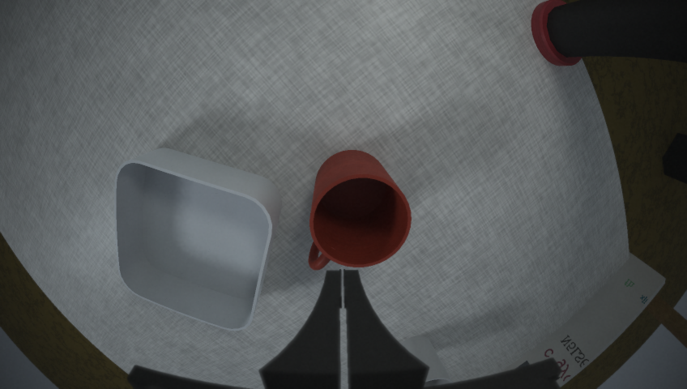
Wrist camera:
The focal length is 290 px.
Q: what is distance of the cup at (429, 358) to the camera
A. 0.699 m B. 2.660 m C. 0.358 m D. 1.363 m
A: C. 0.358 m
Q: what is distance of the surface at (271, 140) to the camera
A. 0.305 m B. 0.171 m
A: A. 0.305 m
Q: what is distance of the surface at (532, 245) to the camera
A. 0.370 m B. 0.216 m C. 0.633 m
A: A. 0.370 m
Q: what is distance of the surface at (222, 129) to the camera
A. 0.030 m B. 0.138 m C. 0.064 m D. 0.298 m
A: D. 0.298 m
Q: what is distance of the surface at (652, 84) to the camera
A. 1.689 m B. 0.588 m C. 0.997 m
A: C. 0.997 m
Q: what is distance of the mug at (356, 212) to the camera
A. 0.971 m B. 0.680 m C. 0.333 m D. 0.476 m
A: C. 0.333 m
